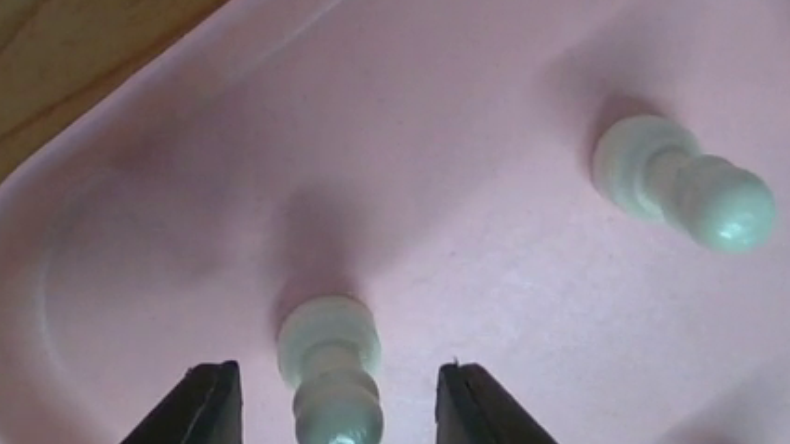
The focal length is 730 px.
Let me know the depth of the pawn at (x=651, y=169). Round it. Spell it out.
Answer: ten centimetres
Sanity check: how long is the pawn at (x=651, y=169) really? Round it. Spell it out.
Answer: three centimetres
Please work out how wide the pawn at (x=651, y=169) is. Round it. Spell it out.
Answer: one centimetre
